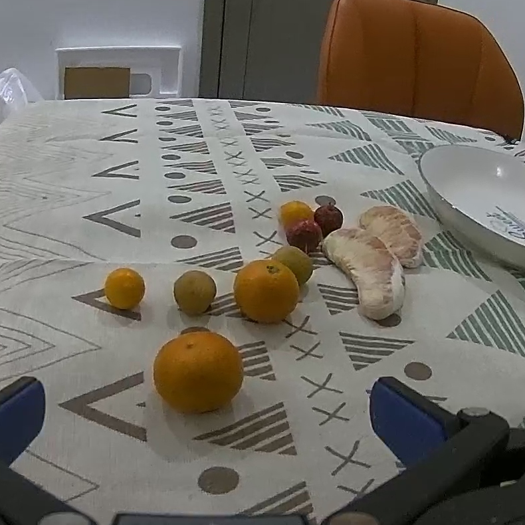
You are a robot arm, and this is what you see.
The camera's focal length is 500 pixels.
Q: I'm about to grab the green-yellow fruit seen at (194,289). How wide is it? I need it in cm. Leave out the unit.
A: 3
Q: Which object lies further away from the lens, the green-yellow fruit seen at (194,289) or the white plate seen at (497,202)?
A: white plate
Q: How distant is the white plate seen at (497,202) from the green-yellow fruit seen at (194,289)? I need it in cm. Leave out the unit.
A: 36
